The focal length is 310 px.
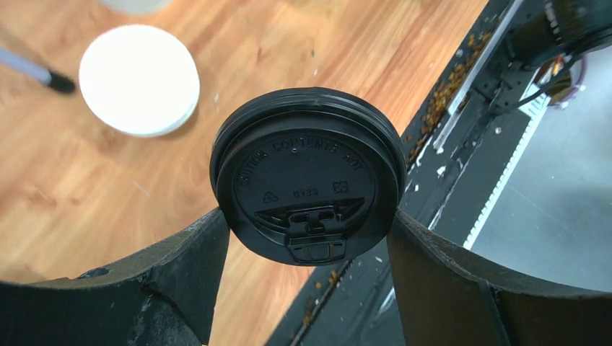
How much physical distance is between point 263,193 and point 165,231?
261 millimetres

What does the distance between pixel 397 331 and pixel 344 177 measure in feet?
1.091

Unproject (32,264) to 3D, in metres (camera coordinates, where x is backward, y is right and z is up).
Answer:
(-0.314, -0.284, -0.090)

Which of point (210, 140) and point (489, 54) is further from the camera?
point (489, 54)

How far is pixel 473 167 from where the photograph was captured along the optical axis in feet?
1.392

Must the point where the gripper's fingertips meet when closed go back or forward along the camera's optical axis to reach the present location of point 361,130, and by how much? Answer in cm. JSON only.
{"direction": "back", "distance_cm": 3.3}

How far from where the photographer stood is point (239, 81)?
373mm

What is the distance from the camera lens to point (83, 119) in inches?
13.18

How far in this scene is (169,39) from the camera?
25.9cm

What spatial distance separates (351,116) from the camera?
11.5 cm

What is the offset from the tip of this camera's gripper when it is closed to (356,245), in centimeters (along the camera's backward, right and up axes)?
(0.4, 2.2, -1.5)

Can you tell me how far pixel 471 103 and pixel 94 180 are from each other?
48.3cm

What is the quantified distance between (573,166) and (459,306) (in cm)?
52.8

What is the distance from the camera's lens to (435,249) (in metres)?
0.093

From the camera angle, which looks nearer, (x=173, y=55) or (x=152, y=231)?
(x=173, y=55)

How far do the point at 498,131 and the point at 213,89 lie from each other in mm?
385

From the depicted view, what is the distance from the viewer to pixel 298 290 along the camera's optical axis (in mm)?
365

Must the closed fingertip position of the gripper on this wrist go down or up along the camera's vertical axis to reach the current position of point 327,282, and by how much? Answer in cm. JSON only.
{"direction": "down", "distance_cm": 11.6}

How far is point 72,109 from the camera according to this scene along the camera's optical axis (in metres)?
0.333

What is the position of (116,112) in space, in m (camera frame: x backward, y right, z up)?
(-0.246, -0.155, 0.051)

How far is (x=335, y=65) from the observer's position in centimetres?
40.0

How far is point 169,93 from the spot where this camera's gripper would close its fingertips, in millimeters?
178

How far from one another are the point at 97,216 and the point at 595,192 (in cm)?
66.9

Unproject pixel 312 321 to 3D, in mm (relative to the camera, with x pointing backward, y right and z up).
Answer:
(-369, 1, -173)

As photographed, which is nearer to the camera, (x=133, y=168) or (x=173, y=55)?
(x=173, y=55)

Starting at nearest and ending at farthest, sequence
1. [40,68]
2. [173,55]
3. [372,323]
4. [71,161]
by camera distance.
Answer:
[173,55]
[40,68]
[71,161]
[372,323]

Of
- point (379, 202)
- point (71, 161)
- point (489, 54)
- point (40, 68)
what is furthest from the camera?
point (489, 54)
